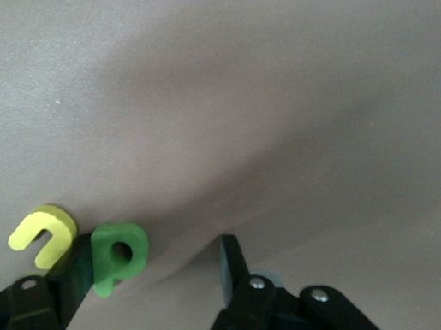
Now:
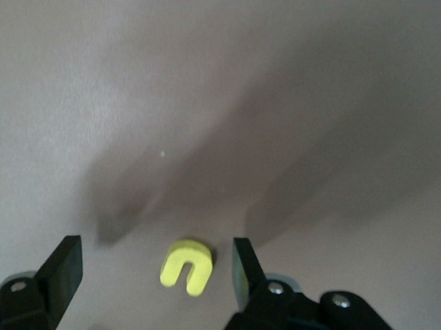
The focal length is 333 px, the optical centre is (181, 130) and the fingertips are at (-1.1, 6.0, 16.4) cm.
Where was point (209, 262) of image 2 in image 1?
[68, 235]
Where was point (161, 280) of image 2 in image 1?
[9, 243]
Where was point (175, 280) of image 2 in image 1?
[25, 246]
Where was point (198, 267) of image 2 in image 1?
[55, 237]
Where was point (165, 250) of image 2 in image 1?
[26, 210]
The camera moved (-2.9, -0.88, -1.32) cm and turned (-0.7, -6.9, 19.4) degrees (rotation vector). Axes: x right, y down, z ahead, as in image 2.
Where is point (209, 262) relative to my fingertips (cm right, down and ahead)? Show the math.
In image 1: (68, 235)
Lens distortion: small
With the camera's turn undone = (68, 235) rotated by (0.7, 6.9, -19.4) degrees = (150, 252)
Shift in x = 150 - 209 = -59 px
Pixels from centre = 150 - 181 = -31 px
Depth = (focal length · move right - pixels from centre · move ahead) / shift = (333 · (-2.9) - (-31) · (-1.32)) / (-59) = (-965.7 - 40.92) / (-59) = -1006.62 / (-59) = 17.1 cm
Right of the camera = (x - centre x) · depth / focal length = (209 - 181) · 17.1 / 333 = 1.4 cm
Down from the camera = (y - centre y) · depth / focal length = (262 - 130) · 17.1 / 333 = 6.8 cm
Offset = (right, down, depth) - fingertips = (1.4, 6.8, 17.1) - (-1.1, 6.0, 16.4) = (2.5, 0.8, 0.7) cm
Between the fingers? maybe
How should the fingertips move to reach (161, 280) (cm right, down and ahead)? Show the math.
In image 1: (9, 243)
Lens distortion: small
With the camera's turn undone = (9, 243) rotated by (0.7, 6.9, -19.4) degrees = (100, 275)
Shift in x = 100 - 161 = -61 px
Pixels from centre = 100 - 181 = -81 px
Depth = (focal length · move right - pixels from centre · move ahead) / shift = (333 · (-2.9) - (-81) · (-1.32)) / (-61) = (-965.7 - 106.92) / (-61) = -1072.62 / (-61) = 17.6 cm
Right of the camera = (x - centre x) · depth / focal length = (161 - 181) · 17.6 / 333 = -1.1 cm
Down from the camera = (y - centre y) · depth / focal length = (280 - 130) · 17.6 / 333 = 7.9 cm
Offset = (right, down, depth) - fingertips = (-1.1, 7.9, 17.6) - (-1.1, 6.0, 16.4) = (0.0, 1.9, 1.2) cm
Between the fingers? no
